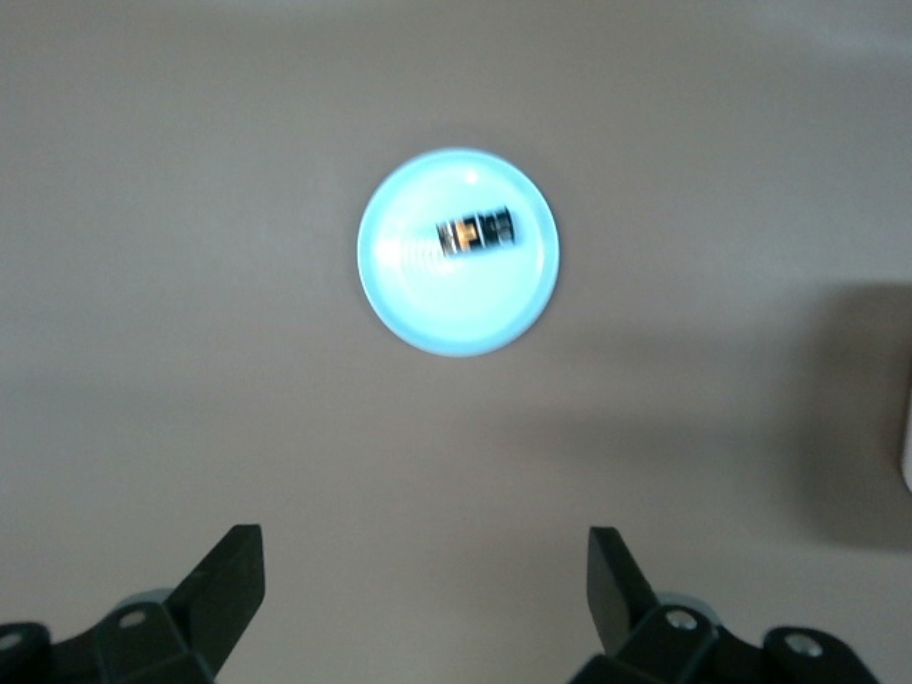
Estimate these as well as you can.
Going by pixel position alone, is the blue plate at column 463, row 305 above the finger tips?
Yes.
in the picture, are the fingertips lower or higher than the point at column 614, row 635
Higher.
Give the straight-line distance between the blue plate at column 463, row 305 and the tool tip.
375 mm.
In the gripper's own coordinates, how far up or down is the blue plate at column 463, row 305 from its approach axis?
70 mm up.
